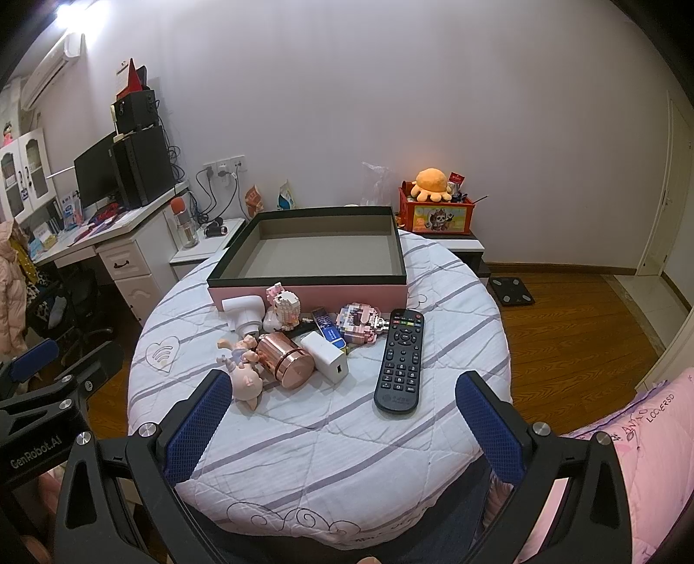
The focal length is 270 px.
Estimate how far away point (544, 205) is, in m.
1.220
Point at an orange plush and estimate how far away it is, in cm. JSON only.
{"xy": [431, 184], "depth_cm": 105.3}
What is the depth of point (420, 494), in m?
0.185
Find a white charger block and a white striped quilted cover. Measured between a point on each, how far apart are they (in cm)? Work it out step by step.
White charger block: pixel (332, 362), depth ~ 26.5 cm
White striped quilted cover: pixel (325, 443), depth ~ 22.7 cm
Offset across the image ~ 7.3 cm
Depth offset = 26.5 - 22.7 = 3.8 cm
Distance = sqrt(offset across the image**2 + depth offset**2) = sqrt(7.3**2 + 3.8**2) = 8.2 cm
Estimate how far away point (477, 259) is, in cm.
110.7
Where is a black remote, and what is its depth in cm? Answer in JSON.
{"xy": [401, 360], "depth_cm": 28.2}
